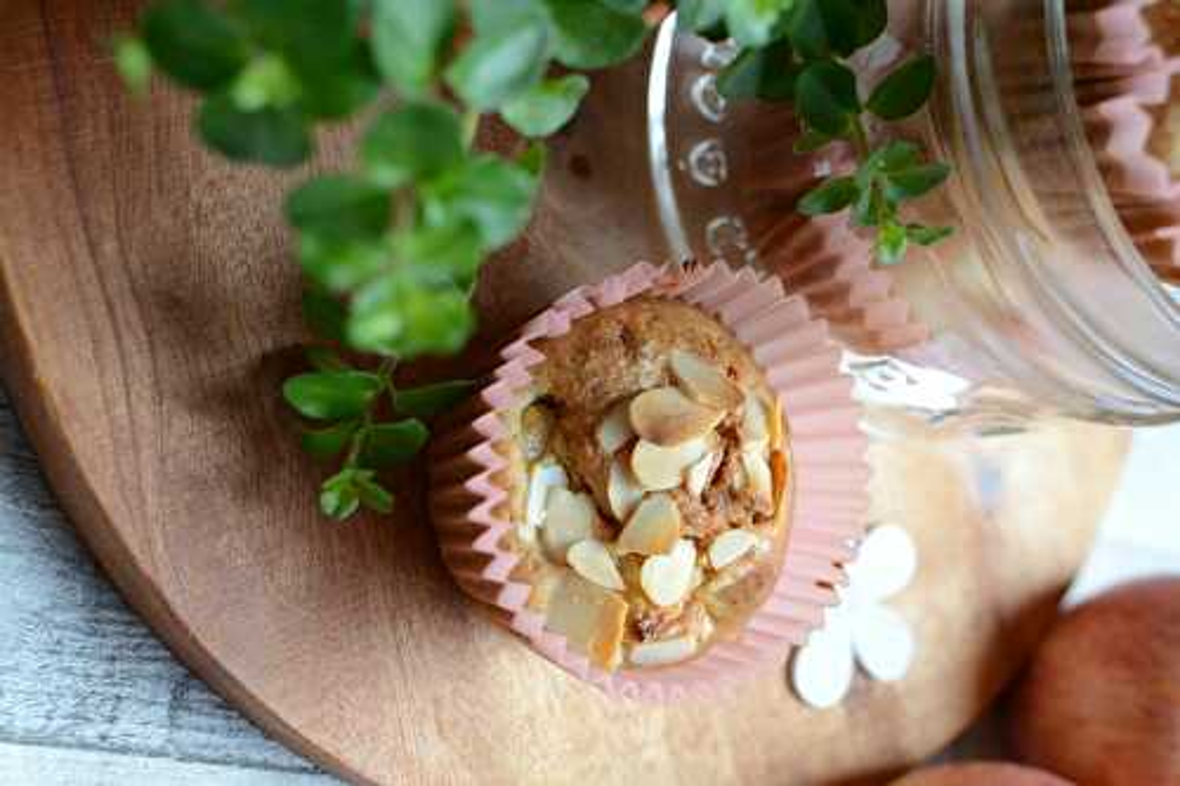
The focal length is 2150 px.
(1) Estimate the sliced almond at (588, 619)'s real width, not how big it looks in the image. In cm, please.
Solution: 1.0 cm
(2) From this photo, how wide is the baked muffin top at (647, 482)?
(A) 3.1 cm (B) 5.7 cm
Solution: (B)
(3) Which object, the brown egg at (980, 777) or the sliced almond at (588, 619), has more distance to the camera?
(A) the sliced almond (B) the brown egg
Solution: (B)
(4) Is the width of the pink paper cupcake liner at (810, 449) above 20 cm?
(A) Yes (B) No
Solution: (B)
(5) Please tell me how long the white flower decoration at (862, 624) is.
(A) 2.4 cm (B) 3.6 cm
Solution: (B)
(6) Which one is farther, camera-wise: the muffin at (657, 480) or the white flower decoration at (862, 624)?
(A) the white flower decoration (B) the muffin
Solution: (A)
